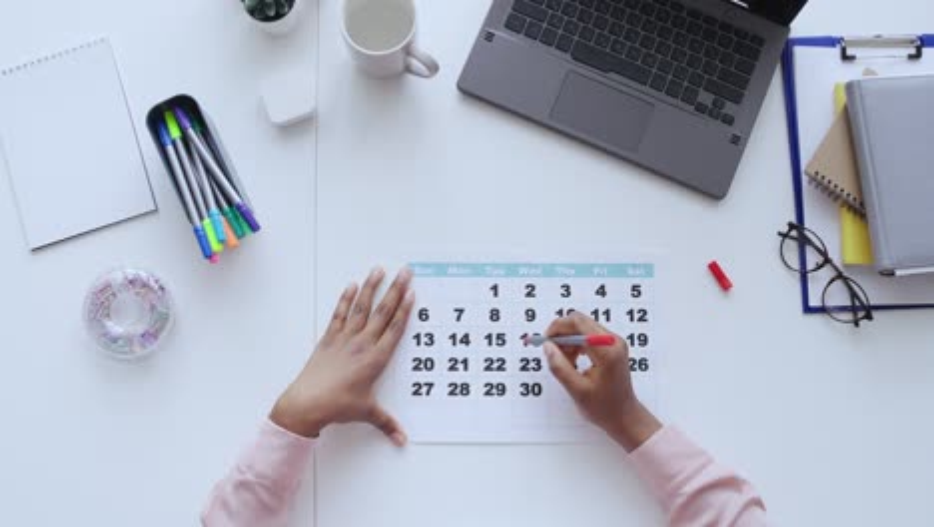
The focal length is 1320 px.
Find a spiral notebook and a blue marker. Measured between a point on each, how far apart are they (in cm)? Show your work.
Spiral notebook: at (837, 166), depth ≈ 147.3 cm
Blue marker: at (186, 194), depth ≈ 143.3 cm
Gap across the image ≈ 72.0 cm
Depth gap = 147.3 − 143.3 = 4.0 cm
Straight-line distance = √(gap across the image² + depth gap²) = √(72.0² + 4.0²) = 72.1 cm
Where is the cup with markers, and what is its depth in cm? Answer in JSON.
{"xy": [202, 176], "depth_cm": 144.4}
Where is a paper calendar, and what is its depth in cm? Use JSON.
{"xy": [491, 352], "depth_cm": 146.3}
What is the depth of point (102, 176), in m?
1.485
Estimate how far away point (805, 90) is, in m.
1.507
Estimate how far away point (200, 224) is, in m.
1.437
